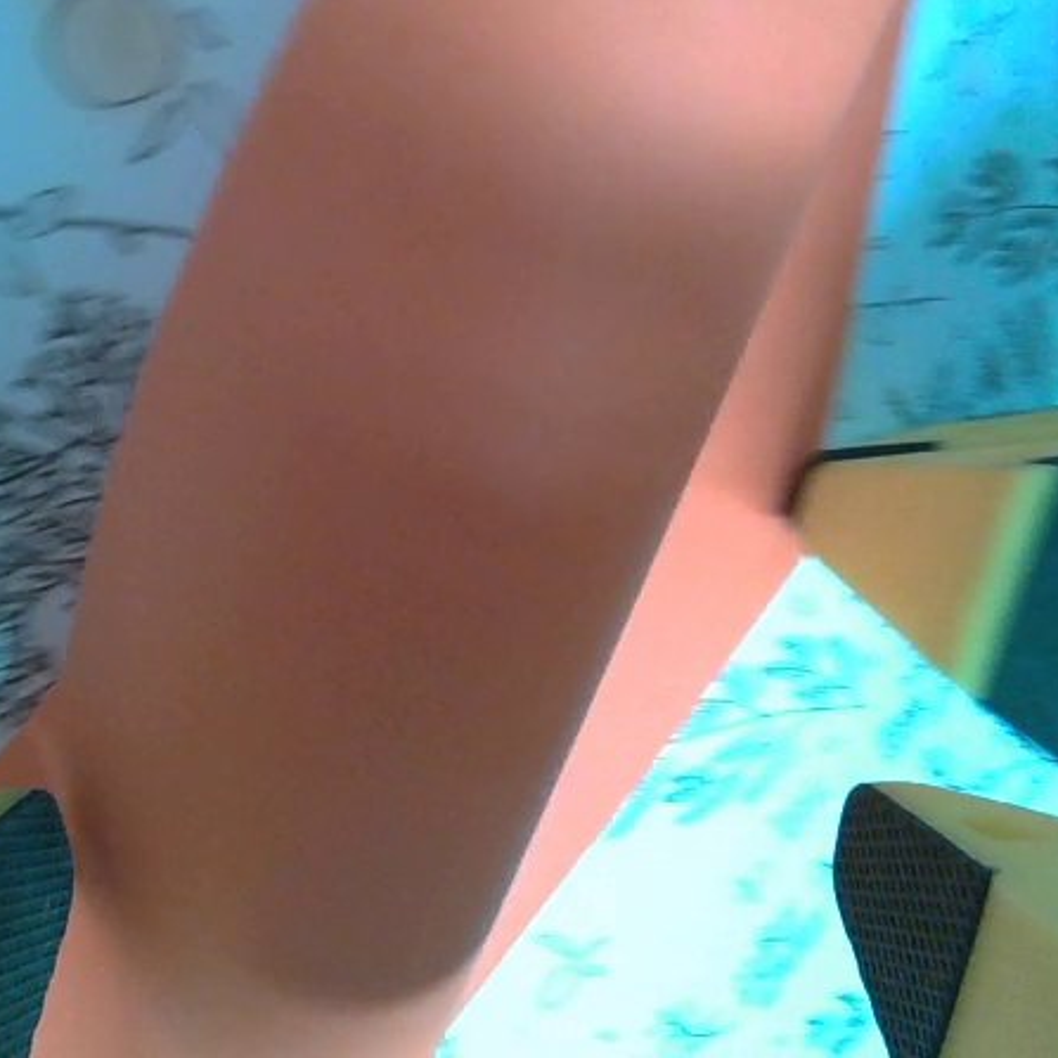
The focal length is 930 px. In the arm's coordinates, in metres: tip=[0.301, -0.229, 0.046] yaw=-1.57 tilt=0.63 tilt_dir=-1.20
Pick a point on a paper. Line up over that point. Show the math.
Paper: pixel (427, 514)
Spot straight below the gripper: (338, 732)
Offset right in the image ≈ 0.013 m
Offset up in the image ≈ 0.026 m
Image right, in the arm's axes = (cos(yaw), sin(yaw)) = (cos(-1.57), sin(-1.57)) = (0.001, -1.000)
Image up, in the arm's axes = (-sin(yaw), cos(yaw)) = (1.000, 0.001)
Move = offset right × image right + offset up × image up = 0.013 × (0.001, -1.000) + 0.026 × (1.000, 0.001) = (0.026, -0.013) m
New position = tip + move = (0.301, -0.229) + (0.026, -0.013) = (0.327, -0.242) m
Length of the move = √(0.026² + (-0.013)²) = 0.029 m
Already lined up (within 0.02 m)? 0.029 ≥ 0.02, so no
